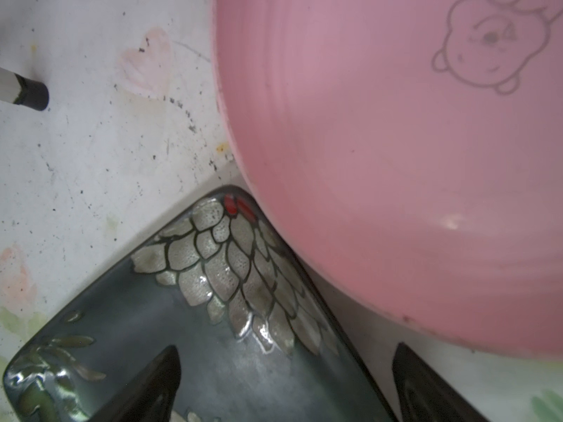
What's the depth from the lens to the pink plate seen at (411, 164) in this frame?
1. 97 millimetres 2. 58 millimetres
1
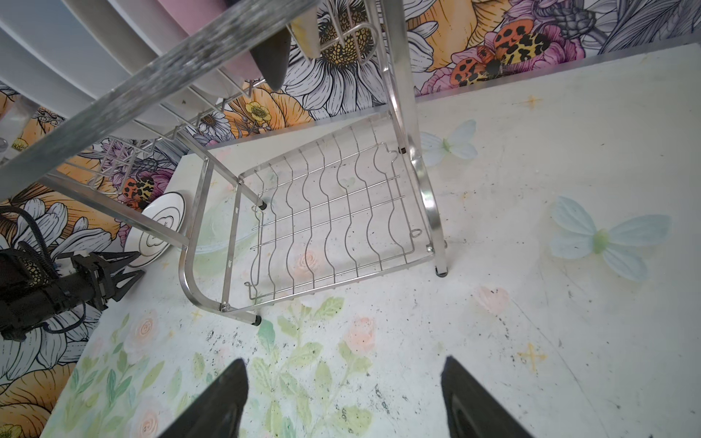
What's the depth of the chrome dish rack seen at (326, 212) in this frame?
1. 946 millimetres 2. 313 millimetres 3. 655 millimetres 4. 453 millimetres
4
